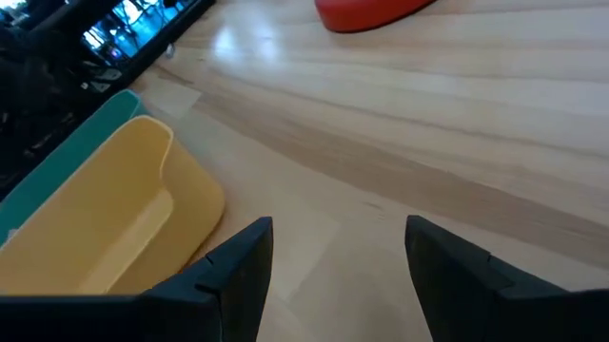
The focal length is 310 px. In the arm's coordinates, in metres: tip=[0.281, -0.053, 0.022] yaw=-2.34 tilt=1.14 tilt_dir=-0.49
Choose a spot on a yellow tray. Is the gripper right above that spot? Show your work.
Yellow tray: pixel (115, 232)
Where the gripper would land: (377, 264)
Error right in the image ≈ -0.196 m
Error up in the image ≈ 0.063 m
Image right, in the arm's axes = (cos(yaw), sin(yaw)) = (cos(-2.34), sin(-2.34)) = (-0.696, -0.718)
Image up, in the arm's axes = (-sin(yaw), cos(yaw)) = (0.718, -0.696)
Move = error right × image right + error up × image up = -0.196 × (-0.696, -0.718) + 0.063 × (0.718, -0.696) = (0.182, 0.097) m
New position = tip + move = (0.281, -0.053) + (0.182, 0.097) = (0.463, 0.044) m
Distance to move = √(0.182² + 0.097²) = 0.206 m
Lined up (within 0.02 m)? 0.206 ≥ 0.02, so no
